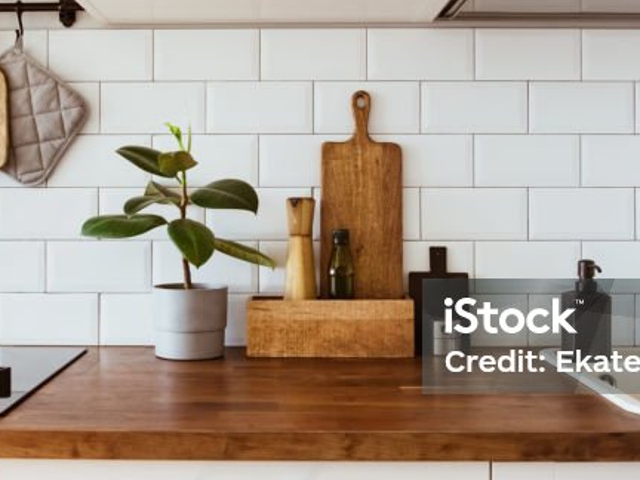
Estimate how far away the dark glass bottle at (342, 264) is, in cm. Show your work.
Opposite edges: (341, 227), (341, 299)
Actual size ≈ 14.5 cm
Size in pixels = 299 - 227 = 72 px
Focal length ≈ 880 px
Distance = focal length * actual size / size in pixels = 880 * 14.5 / 72 = 177.2 cm
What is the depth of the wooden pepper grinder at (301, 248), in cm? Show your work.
Opposite edges: (301, 196), (301, 300)
Actual size ≈ 21.0 cm
Size in pixels = 300 - 196 = 104 px
Distance = focal length * actual size / size in pixels = 880 * 21.0 / 104 = 177.7 cm
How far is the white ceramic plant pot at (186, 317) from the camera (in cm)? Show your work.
Opposite edges: (193, 284), (193, 360)
Actual size ≈ 14.7 cm
Size in pixels = 360 - 284 = 76 px
Distance = focal length * actual size / size in pixels = 880 * 14.7 / 76 = 170.2 cm
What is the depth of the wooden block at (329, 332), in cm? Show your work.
Opposite edges: (245, 328), (414, 329)
Actual size ≈ 32.5 cm
Size in pixels = sqrt((414 - 245)^2 + (329 - 328)^2) = 169 px
Distance = focal length * actual size / size in pixels = 880 * 32.5 / 169 = 169.2 cm
